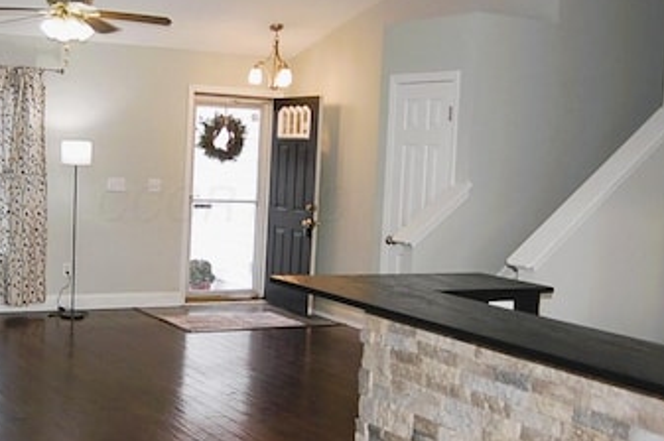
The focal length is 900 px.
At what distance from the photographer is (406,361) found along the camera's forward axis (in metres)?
3.34

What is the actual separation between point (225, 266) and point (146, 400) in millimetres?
4108

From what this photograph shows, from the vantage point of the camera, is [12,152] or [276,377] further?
[12,152]

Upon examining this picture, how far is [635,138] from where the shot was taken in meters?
5.73

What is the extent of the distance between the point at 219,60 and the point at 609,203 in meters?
4.68

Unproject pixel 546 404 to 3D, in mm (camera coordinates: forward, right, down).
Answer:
(2828, 642, 557)

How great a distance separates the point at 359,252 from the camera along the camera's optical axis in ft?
26.9

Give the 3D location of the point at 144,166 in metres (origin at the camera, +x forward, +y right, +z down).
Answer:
(8.66, -1.84, -0.53)

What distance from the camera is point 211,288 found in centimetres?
949

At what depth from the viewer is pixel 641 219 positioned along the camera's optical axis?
5.65 metres

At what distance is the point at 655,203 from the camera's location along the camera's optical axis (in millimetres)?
5644

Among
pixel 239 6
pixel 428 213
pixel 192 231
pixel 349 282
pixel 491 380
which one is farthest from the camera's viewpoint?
pixel 192 231

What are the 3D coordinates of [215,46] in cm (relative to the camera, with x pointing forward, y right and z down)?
(876, -115, -172)

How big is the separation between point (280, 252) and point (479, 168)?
3248 mm

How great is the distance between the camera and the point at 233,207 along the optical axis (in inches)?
372

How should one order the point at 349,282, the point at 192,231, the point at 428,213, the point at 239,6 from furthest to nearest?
the point at 192,231
the point at 239,6
the point at 428,213
the point at 349,282

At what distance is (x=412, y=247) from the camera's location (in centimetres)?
592

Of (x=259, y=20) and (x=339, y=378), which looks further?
(x=259, y=20)

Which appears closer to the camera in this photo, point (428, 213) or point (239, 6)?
point (428, 213)

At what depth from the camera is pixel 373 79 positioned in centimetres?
801

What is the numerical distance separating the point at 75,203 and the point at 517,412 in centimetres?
615

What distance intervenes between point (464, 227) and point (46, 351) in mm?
3203

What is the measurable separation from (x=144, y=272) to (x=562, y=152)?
416cm
